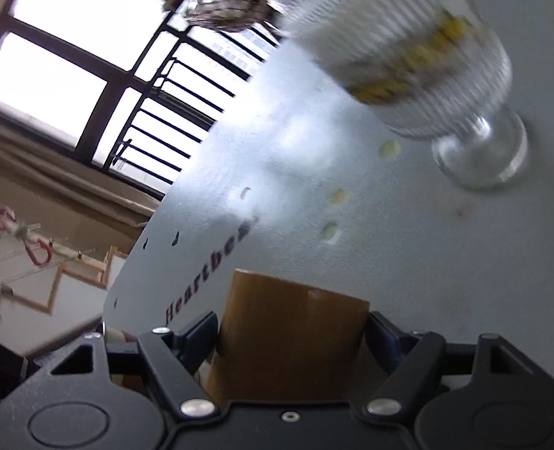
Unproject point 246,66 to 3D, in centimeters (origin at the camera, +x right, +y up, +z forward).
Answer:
(-19.4, 94.6, 173.6)

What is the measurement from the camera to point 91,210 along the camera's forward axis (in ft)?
6.287

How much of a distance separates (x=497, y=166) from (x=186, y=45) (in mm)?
1879

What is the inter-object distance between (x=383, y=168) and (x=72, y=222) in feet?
7.201

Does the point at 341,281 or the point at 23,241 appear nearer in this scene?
the point at 341,281

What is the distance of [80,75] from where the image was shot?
155.6 centimetres

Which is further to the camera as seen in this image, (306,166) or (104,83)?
(104,83)

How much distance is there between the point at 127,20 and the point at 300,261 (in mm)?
1927

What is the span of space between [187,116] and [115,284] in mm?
1440

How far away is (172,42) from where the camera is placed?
154.6cm

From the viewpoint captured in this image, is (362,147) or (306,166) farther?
(306,166)

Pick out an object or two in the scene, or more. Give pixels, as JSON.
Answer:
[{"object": "ribbed stemmed glass", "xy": [424, 66]}]

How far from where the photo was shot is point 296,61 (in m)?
0.382

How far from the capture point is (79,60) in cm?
147.9

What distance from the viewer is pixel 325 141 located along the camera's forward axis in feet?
0.815

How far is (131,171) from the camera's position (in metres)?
2.042

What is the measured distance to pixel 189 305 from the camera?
31.9 centimetres

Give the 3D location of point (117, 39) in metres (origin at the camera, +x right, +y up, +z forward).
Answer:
(-0.955, 1.101, 1.477)
